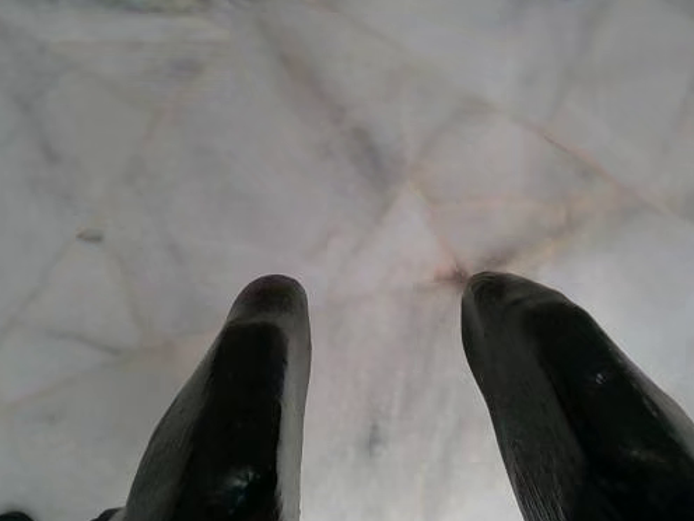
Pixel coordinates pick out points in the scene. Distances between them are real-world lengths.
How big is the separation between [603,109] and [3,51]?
0.861m

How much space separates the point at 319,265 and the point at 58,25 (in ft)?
1.736

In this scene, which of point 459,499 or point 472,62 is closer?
point 459,499

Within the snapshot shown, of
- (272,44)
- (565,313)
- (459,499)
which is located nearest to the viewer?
(565,313)

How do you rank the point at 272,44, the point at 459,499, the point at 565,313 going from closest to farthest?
1. the point at 565,313
2. the point at 459,499
3. the point at 272,44

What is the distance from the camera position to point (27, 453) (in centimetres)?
63.8

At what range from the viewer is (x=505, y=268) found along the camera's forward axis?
0.700 meters

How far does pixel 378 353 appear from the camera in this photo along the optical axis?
2.217 ft

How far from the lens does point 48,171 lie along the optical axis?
745 mm

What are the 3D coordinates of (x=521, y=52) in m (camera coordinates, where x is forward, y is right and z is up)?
(0.807, 0.247, 0.296)

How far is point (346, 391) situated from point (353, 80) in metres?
0.417

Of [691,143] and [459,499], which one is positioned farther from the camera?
[691,143]

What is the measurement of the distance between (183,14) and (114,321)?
0.450m

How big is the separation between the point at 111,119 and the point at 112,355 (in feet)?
1.076

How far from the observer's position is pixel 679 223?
75.2 cm

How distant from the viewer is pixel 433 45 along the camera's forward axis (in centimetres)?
80.1

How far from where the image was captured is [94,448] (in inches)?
25.20

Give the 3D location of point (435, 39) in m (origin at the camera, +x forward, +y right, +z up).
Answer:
(0.803, 0.125, 0.314)

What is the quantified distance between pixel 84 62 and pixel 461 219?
573mm

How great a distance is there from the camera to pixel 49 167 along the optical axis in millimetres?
747

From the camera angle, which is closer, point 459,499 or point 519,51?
point 459,499

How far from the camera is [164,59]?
788 millimetres

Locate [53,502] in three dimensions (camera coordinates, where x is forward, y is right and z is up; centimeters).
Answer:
(62.8, -33.3, -27.4)
